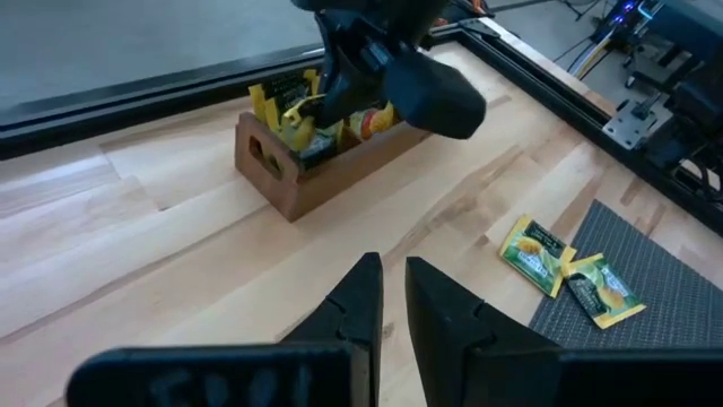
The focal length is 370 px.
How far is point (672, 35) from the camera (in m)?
0.727
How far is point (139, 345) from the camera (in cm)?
22.4
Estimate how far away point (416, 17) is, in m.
0.229
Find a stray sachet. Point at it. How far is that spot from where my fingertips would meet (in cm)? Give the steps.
Where the fingertips would meet: at (398, 271), depth ≈ 11.0 cm
Stray sachet: at (536, 252), depth ≈ 36.5 cm
Ahead = object depth - fingertip depth = 36.5 - 11.0 = 25.5 cm
Right of the fingertips ≈ 16.1 cm
Down from the fingertips ≈ 2.7 cm
Total distance = √(ahead² + right² + down²) = √(25.5² + 16.1² + 2.7²) = 30.3 cm
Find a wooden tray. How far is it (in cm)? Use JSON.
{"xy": [295, 188], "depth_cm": 28.2}
